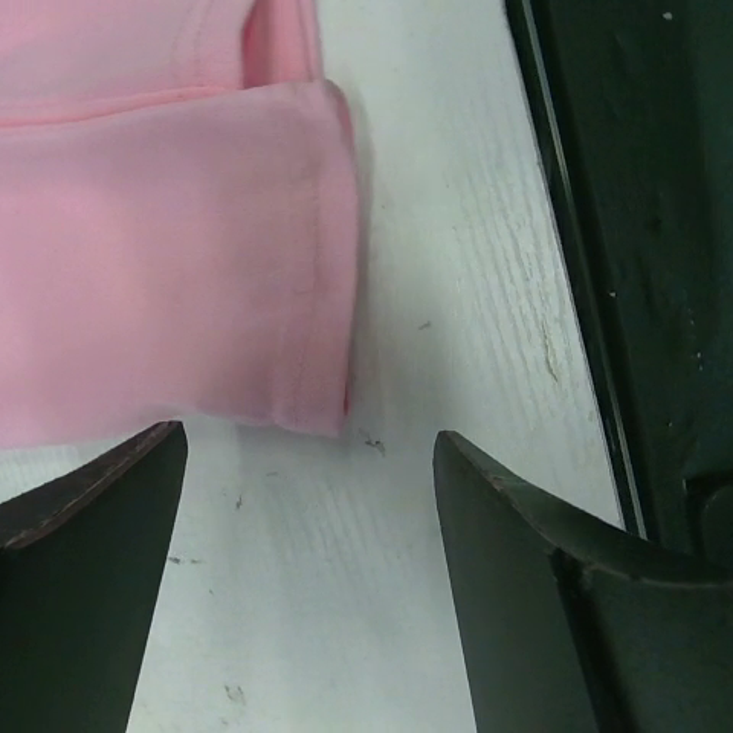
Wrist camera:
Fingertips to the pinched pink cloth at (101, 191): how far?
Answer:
Estimated at 0.100m.
